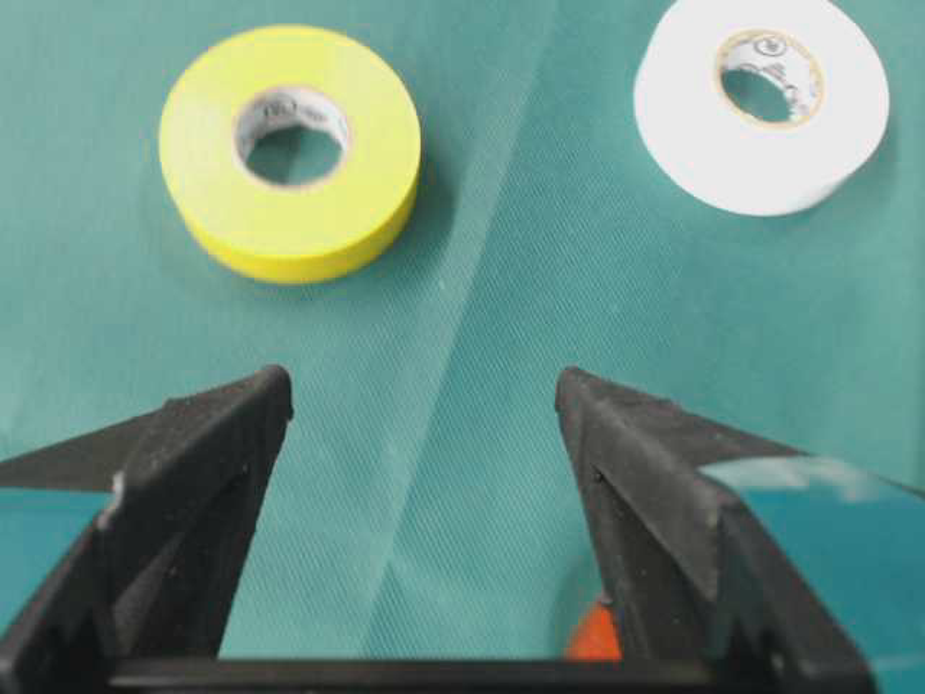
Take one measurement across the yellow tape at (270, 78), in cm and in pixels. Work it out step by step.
True span: about 7.2 cm
Edges: (161, 154), (419, 154)
Span in the image = 419 - 161 = 258 px
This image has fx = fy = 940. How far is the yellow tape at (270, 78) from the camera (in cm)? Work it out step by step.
Depth = focal length * true span / span in the image = 940 * 7.2 / 258 = 26.2 cm
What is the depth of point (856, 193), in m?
0.303
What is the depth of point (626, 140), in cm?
30.2
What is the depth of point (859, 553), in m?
0.080
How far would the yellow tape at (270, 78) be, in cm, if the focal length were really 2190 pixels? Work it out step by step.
Depth = focal length * true span / span in the image = 2190 * 7.2 / 258 = 61.1 cm
